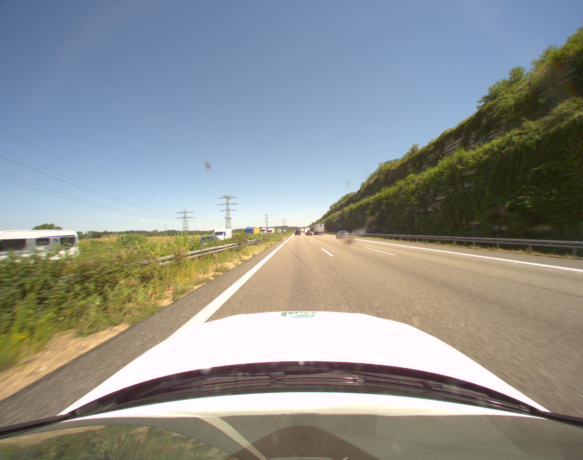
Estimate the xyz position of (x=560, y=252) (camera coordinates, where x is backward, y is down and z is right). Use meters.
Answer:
(-12.56, 1.34, 15.23)

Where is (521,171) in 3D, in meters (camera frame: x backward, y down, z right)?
(-16.41, -4.29, 16.99)

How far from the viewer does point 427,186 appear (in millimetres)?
28471

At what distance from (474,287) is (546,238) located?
13.9m

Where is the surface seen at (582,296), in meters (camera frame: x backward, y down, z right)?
(-4.68, 1.43, 6.16)

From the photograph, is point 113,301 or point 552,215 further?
point 552,215

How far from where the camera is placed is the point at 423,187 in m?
29.5

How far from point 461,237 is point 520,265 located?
1013 centimetres

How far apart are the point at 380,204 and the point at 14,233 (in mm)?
47090

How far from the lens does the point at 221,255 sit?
11.1 meters

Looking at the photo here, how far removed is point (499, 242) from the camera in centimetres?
1422

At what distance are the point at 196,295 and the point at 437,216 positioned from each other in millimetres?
27979

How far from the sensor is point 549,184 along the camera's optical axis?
14.2m

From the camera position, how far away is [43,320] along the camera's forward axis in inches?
127

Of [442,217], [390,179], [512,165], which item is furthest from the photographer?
[390,179]

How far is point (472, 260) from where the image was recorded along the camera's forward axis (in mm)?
10279

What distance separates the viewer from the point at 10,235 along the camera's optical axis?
13.8 meters

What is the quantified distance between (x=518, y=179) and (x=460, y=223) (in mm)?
6050

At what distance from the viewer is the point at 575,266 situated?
321 inches

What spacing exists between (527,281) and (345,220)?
70602 mm

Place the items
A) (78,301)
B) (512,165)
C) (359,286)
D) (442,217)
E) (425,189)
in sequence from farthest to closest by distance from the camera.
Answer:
(425,189), (442,217), (512,165), (359,286), (78,301)

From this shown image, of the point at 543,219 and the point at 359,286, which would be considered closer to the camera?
the point at 359,286
